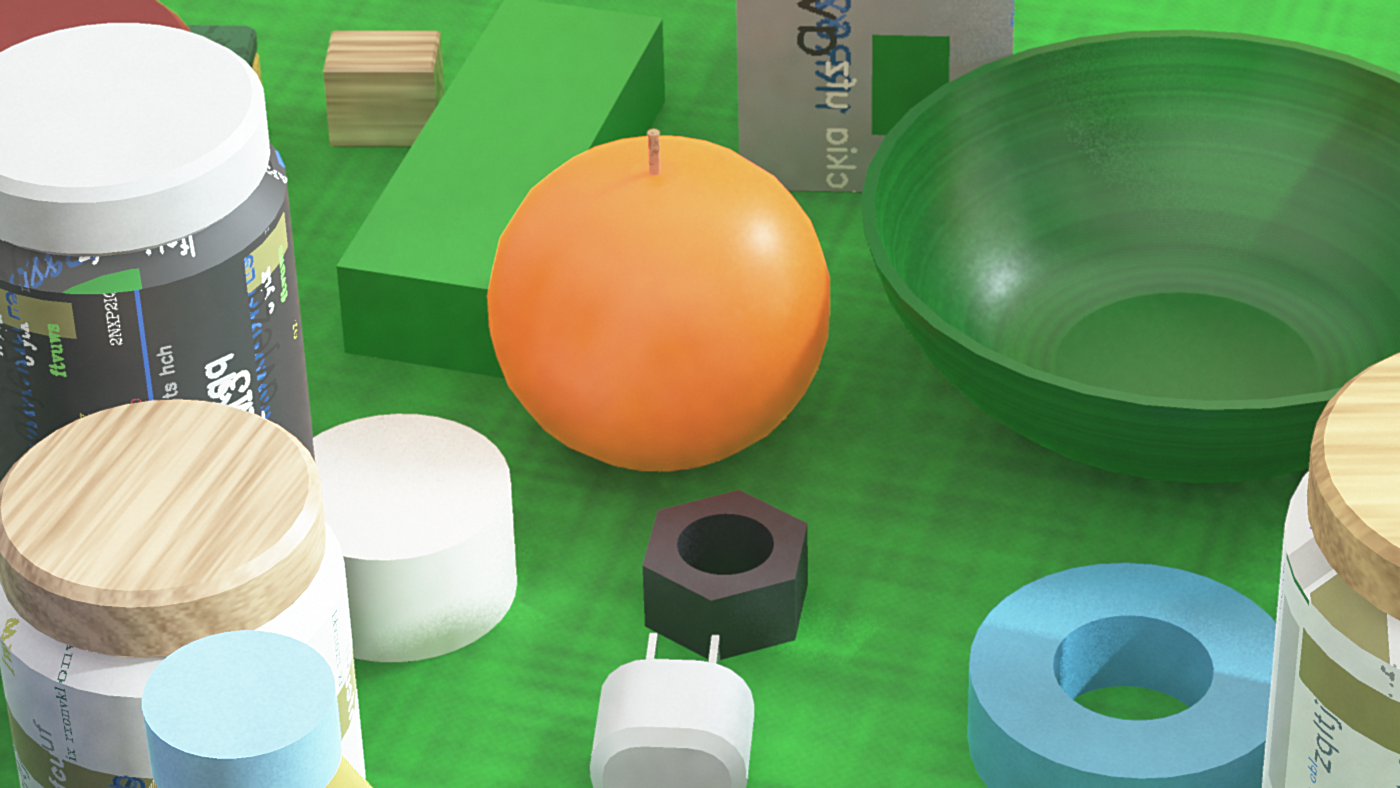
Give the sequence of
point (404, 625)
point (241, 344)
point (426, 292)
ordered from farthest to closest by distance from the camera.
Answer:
1. point (426, 292)
2. point (404, 625)
3. point (241, 344)

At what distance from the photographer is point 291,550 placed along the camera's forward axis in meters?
0.669

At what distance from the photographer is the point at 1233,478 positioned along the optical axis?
32.67 inches

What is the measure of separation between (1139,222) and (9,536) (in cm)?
33.8

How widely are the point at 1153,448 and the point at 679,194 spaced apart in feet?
0.373

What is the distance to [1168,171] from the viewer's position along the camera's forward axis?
91.9 centimetres

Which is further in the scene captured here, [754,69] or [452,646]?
[754,69]

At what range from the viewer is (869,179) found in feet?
2.846

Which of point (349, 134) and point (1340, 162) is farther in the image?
point (349, 134)

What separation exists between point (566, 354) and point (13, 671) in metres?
0.181

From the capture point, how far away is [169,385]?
28.12 inches

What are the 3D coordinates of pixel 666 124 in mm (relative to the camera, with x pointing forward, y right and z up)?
(976, -8, 67)

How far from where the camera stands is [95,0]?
0.825 meters

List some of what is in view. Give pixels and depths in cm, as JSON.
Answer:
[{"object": "cap", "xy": [418, 533], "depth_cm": 80.3}]

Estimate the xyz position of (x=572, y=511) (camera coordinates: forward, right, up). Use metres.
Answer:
(0.853, -0.028, -0.026)

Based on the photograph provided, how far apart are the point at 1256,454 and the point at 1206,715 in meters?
0.070

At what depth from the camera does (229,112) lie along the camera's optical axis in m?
0.709

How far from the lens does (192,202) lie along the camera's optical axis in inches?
27.49
